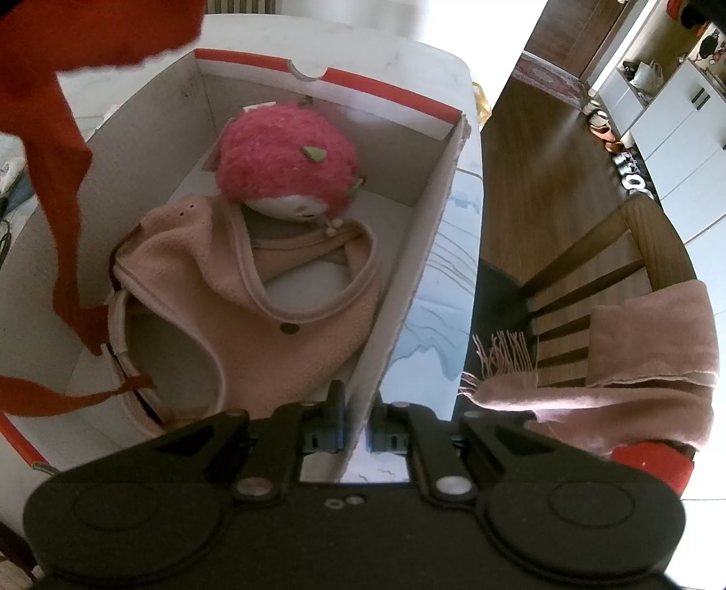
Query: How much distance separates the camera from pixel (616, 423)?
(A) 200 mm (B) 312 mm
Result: B
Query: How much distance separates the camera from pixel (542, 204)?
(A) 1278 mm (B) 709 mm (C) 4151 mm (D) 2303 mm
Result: A
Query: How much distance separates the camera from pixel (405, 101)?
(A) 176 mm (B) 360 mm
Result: A
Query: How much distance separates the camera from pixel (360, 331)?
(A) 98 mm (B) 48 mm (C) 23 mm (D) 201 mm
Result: D
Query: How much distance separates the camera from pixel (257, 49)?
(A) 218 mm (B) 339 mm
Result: B
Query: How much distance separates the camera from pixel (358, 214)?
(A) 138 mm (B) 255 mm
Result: B
